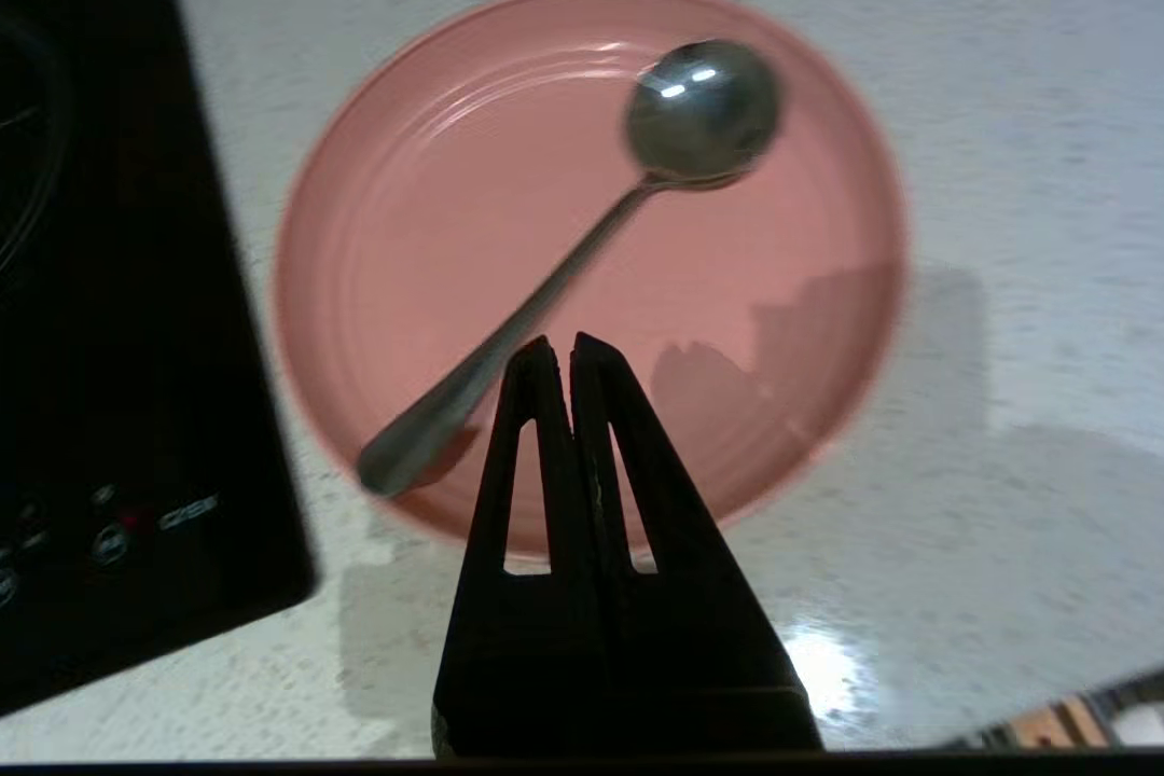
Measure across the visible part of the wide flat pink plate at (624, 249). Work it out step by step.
Actual span ≈ 20.6 cm
Opposite edges: (286, 207), (905, 284)
Span in pixels = √((905 − 286)² + (284 − 207)²) = 624 px
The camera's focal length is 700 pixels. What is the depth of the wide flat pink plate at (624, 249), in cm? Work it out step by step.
Depth = focal length × actual span / span in pixels = 700 × 20.6 / 624 = 23.1 cm
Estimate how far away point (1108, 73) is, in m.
0.226
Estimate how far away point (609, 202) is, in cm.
24.2
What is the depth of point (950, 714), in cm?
19.1
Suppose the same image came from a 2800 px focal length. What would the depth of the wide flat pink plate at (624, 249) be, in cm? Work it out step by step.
Depth = focal length × actual span / span in pixels = 2800 × 20.6 / 624 = 92.4 cm
